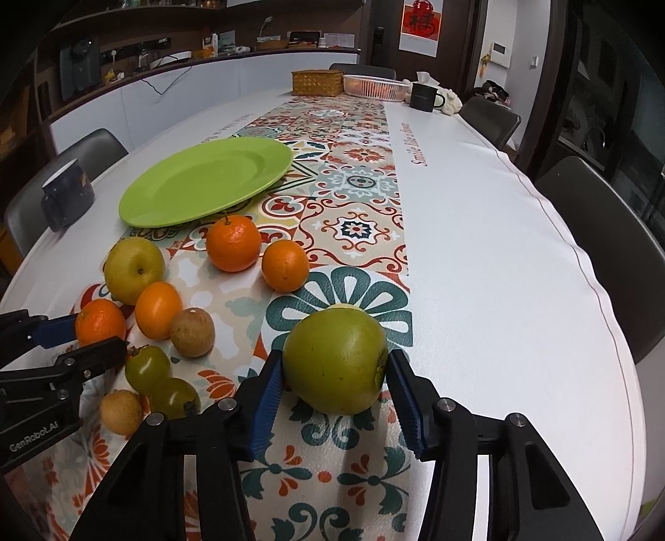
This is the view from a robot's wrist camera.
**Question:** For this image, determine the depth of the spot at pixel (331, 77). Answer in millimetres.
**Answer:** Approx. 652 millimetres

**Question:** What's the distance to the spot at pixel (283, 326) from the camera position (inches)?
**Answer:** Approx. 6.0 inches

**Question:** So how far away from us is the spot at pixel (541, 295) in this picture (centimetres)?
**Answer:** Approx. 18.4 centimetres

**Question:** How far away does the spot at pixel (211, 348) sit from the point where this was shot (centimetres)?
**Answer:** Approx. 13.9 centimetres

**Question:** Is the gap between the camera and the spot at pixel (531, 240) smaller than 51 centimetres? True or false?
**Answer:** True

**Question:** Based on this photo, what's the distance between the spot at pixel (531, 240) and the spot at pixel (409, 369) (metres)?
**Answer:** Approx. 0.267 metres

